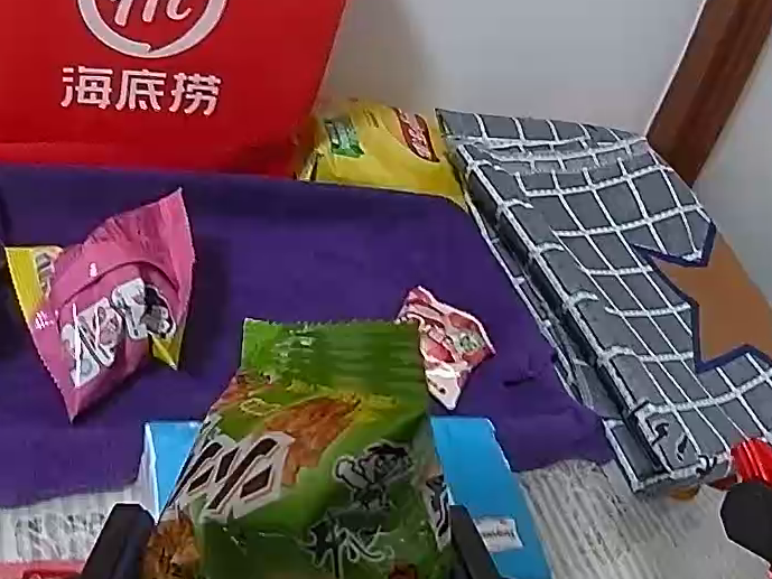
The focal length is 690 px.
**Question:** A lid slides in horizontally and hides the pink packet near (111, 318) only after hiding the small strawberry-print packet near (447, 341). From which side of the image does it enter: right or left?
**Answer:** right

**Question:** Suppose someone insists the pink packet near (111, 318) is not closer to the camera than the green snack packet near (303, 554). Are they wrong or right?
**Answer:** right

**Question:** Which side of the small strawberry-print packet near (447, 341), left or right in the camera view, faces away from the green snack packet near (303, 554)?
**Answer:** right

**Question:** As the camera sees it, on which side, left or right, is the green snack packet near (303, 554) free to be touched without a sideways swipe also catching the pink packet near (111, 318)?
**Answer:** right

